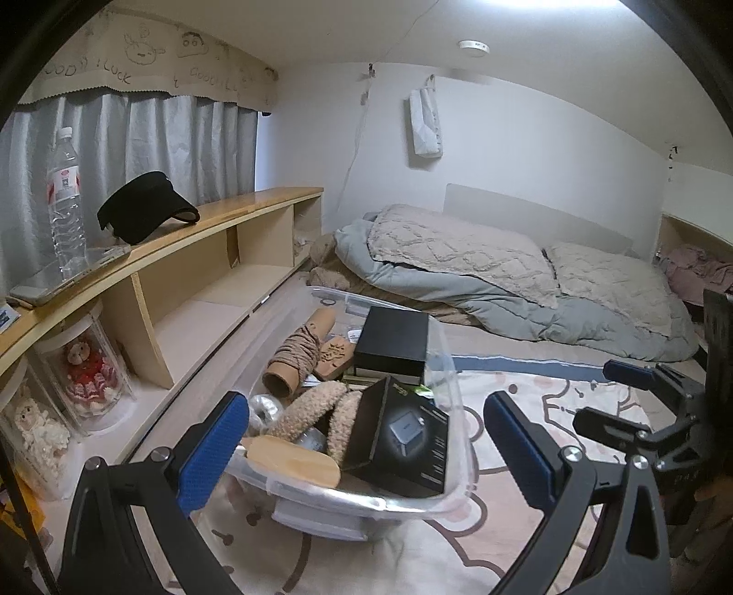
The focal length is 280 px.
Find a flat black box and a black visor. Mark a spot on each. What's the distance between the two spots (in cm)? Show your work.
Flat black box: pixel (393, 338), depth ≈ 38.3 cm
Black visor: pixel (142, 215), depth ≈ 35.1 cm
Difference across the image ≈ 46.8 cm
Depth difference = 38.3 − 35.1 = 3.2 cm
Straight-line distance = √(difference across the image² + depth difference²) = √(46.8² + 3.2²) = 46.9 cm
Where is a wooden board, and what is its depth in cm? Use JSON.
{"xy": [292, 460], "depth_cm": 21.8}
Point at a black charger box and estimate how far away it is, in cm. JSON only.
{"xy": [407, 439], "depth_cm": 24.2}
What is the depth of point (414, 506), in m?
0.189
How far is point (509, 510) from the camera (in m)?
0.324
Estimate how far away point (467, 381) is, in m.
0.588
